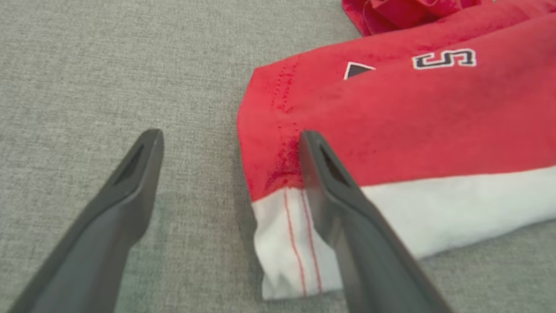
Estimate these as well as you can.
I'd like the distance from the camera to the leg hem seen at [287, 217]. 4.7 inches or so.
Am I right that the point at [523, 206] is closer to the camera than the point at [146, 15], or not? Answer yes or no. yes
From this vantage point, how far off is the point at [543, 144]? Estimated at 6.3 inches.
